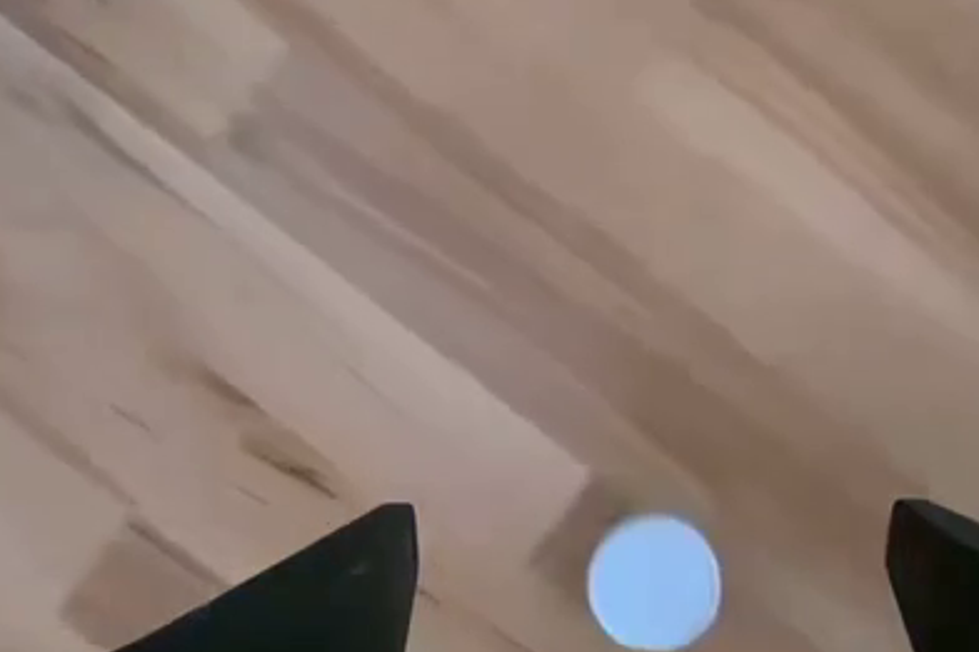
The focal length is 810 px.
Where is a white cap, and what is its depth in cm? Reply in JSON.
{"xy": [650, 580], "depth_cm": 15.7}
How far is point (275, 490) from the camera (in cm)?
23.0
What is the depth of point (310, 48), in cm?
22.7
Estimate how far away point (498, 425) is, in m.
0.22
